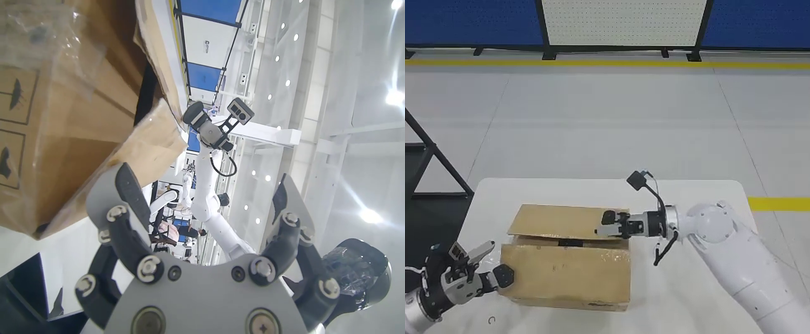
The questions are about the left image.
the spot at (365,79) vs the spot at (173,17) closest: spot at (173,17)
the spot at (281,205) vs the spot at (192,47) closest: spot at (281,205)
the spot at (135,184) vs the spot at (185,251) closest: spot at (135,184)
